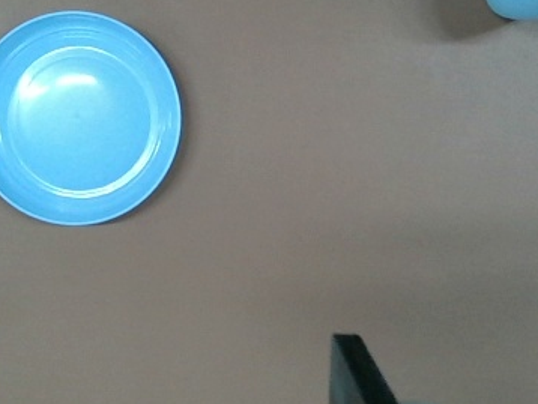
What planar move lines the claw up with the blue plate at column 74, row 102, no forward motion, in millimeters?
109 mm left, 45 mm up
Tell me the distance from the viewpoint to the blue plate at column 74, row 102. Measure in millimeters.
558 mm
